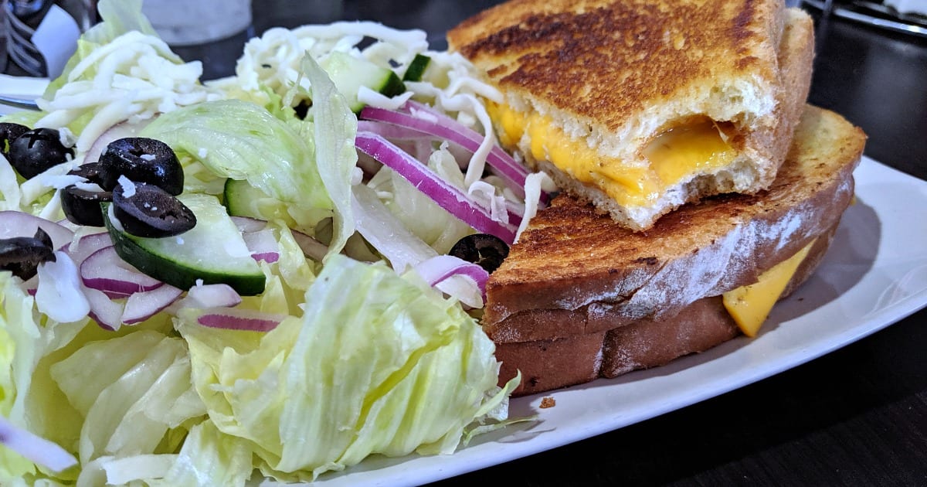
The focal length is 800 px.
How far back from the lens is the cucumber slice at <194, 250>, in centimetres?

It's about 18.9 cm away.

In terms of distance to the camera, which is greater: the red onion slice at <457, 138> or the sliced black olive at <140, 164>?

the red onion slice

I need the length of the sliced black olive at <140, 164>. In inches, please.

Around 0.8 in, longest side.

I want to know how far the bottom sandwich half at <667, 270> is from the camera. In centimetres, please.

Somewhere near 20.2 cm.

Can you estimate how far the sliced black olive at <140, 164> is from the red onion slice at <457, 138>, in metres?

Somewhere around 0.104 m.

